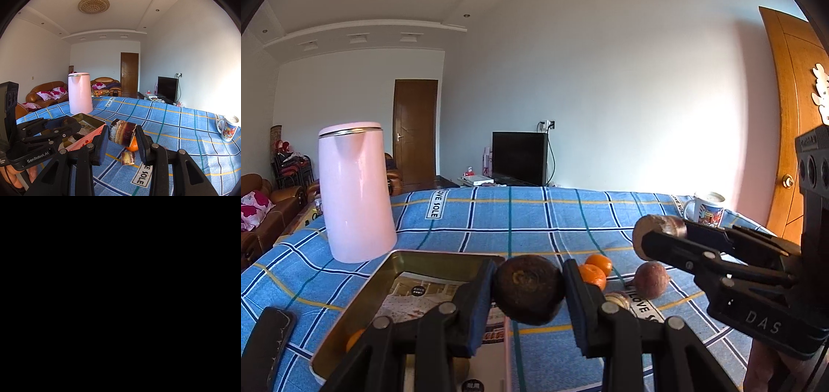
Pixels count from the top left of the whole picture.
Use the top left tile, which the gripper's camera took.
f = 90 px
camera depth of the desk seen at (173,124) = 1.1 ft
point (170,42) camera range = 5.1 ft
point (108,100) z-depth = 1.8 ft
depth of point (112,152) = 0.7 ft
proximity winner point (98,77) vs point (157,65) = point (157,65)
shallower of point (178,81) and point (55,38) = point (178,81)
